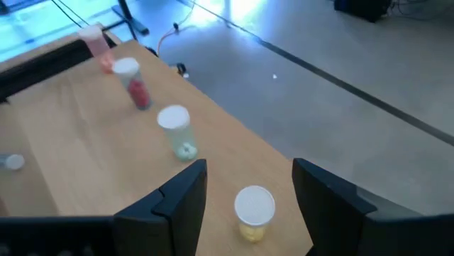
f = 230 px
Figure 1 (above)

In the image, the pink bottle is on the left.
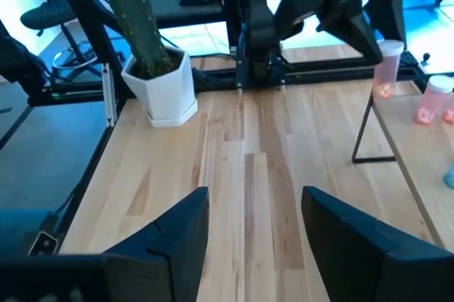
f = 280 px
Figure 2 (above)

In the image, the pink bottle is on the right.
